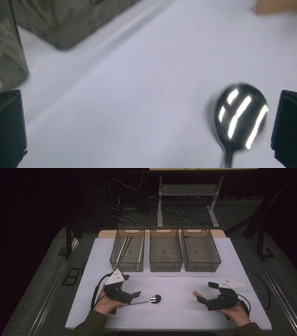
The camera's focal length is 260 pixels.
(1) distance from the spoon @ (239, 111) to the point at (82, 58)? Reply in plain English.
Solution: Roughly 0.132 metres.
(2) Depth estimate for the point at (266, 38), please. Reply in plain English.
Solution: The point at (266, 38) sits about 0.280 metres away.
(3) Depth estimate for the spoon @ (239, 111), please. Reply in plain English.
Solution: Around 0.191 metres.
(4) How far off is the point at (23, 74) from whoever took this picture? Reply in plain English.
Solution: Close to 0.187 metres.
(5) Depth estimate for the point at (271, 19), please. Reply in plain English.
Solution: Around 0.306 metres.
